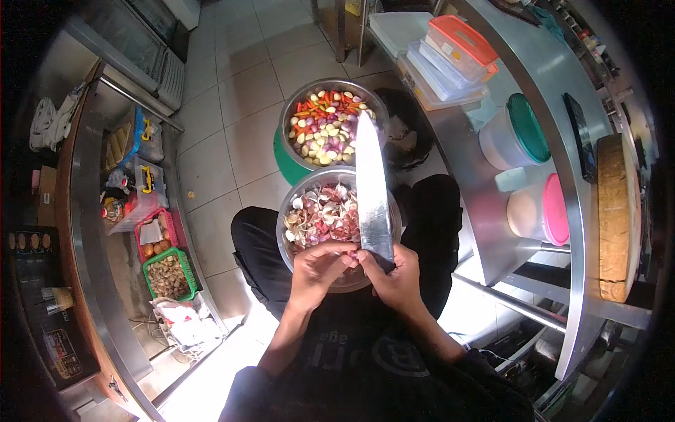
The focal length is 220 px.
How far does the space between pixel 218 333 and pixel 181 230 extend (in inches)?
22.01

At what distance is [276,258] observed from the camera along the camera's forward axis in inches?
21.51

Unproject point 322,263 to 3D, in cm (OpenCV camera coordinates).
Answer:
(-2.5, 9.2, 38.0)

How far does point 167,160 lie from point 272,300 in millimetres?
1179

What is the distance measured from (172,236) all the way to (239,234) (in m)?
0.62

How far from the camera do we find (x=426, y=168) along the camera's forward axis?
1.16 m

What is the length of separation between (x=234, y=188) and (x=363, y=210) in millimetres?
1012

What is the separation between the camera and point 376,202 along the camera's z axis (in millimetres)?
295

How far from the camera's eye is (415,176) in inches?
44.49

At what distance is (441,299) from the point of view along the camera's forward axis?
0.46 metres

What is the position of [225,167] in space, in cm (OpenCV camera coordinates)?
(-63.9, -25.6, 110.9)

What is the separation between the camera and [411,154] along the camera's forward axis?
0.92 m

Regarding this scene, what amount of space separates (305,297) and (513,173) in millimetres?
954

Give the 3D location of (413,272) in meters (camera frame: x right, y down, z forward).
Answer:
(0.119, 0.094, 0.311)

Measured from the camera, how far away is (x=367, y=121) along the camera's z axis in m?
0.25

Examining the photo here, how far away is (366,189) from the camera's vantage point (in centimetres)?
29.0

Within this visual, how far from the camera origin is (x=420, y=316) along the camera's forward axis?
0.995 feet
